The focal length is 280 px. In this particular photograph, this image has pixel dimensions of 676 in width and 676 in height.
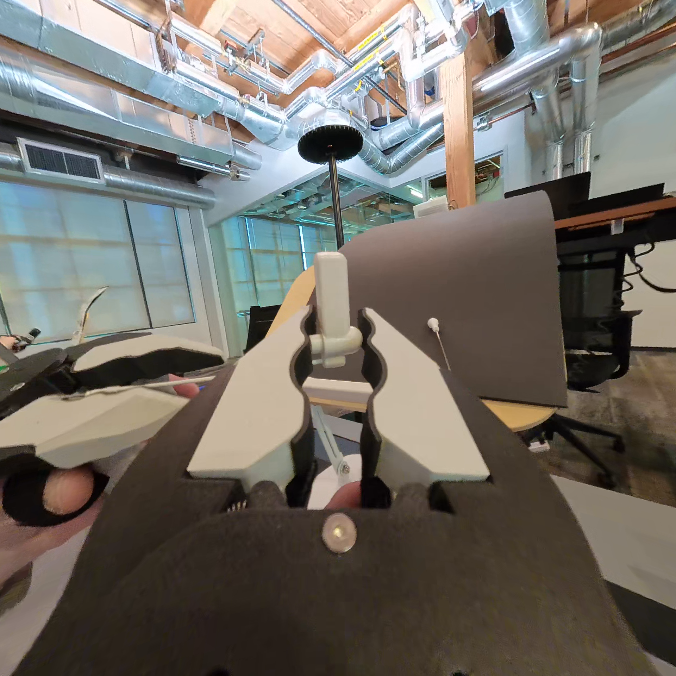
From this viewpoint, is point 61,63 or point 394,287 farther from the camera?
point 61,63

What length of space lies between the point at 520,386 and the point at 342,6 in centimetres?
374.2

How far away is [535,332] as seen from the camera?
0.24m

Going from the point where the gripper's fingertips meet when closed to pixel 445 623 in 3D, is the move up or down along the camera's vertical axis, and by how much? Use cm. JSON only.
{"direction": "down", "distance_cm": 5.5}

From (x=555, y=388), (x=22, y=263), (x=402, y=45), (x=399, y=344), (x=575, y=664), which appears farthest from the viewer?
(x=22, y=263)

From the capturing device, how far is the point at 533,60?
208.2 cm

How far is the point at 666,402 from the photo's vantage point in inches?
79.23

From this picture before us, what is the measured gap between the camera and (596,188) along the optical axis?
125.37 inches

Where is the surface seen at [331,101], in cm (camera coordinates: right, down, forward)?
(-6.4, -232.6, 279.4)

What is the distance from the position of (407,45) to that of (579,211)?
203.6 centimetres

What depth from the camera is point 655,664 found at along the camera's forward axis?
190 mm

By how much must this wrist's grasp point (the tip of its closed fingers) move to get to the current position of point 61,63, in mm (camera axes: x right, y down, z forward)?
(-2247, -2209, 2148)

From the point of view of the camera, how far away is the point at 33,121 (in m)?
2.98

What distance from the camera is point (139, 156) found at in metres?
4.16

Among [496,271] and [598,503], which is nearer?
[496,271]

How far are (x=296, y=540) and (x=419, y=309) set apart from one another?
28.8 cm

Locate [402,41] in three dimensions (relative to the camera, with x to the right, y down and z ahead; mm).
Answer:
(489, -2258, 2159)

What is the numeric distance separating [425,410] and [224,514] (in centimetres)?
5.4

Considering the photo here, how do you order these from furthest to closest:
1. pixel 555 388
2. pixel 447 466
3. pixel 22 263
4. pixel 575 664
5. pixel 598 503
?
pixel 22 263
pixel 598 503
pixel 555 388
pixel 447 466
pixel 575 664

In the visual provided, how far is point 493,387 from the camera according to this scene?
0.23 metres

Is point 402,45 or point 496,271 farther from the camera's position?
point 402,45

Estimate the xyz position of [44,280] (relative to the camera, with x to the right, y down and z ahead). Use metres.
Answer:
(-3.959, -0.777, 3.830)

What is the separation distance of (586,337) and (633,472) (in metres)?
0.68

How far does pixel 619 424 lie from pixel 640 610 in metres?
2.25

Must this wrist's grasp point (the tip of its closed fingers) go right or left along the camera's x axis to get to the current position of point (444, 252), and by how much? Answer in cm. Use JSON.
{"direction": "right", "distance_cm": 13.5}

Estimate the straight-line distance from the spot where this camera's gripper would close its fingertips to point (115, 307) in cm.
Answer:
548.8

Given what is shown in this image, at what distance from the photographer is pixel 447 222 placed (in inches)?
17.22
